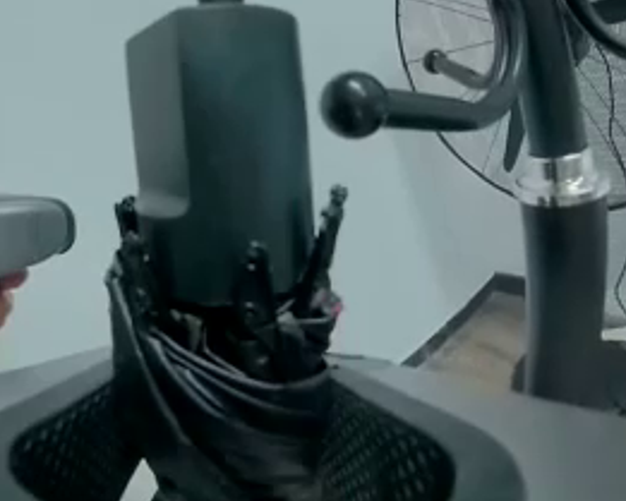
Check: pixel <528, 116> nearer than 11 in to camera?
yes
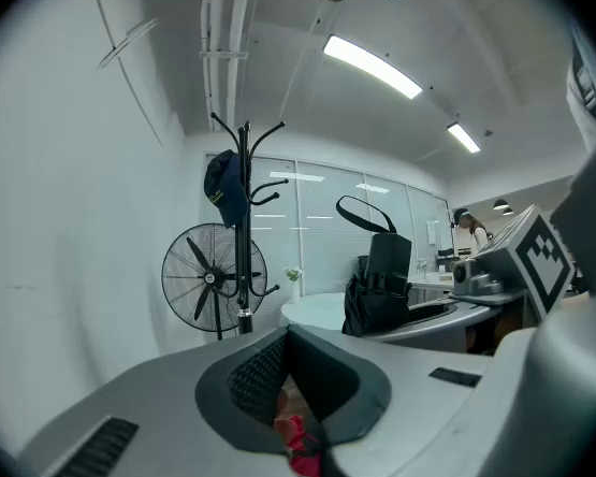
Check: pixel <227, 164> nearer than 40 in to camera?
yes
